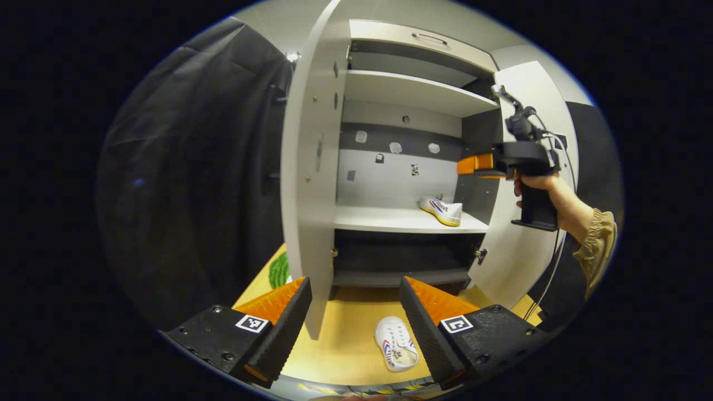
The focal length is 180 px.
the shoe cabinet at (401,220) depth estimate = 19.5 inches
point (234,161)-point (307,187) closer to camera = Point (307,187)
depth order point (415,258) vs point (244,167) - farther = Point (244,167)
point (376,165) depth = 25.1 inches
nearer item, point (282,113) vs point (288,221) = Point (288,221)
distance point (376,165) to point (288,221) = 20.9 inches
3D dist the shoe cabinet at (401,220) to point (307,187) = 14.6 inches
